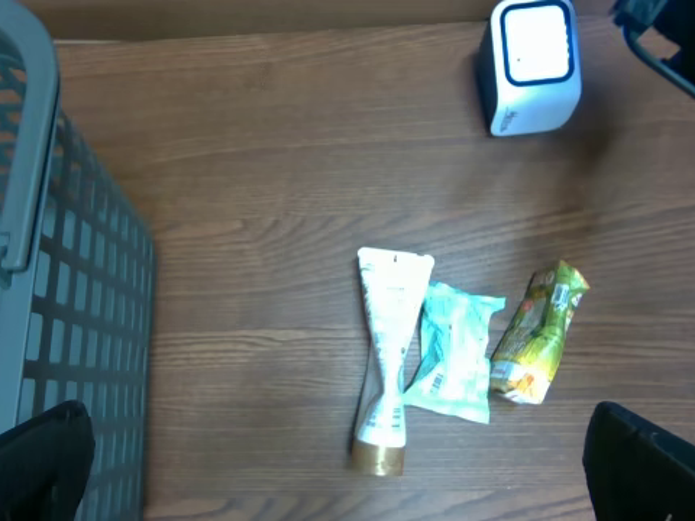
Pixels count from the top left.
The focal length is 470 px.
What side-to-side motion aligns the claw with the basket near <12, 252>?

Left 0.153 metres.

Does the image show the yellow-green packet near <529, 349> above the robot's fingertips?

Yes.

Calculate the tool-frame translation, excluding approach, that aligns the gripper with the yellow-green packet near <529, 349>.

Right 0.179 metres, down 0.185 metres.

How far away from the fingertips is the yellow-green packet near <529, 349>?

0.377 metres.

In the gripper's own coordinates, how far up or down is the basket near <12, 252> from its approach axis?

Down 0.022 metres.

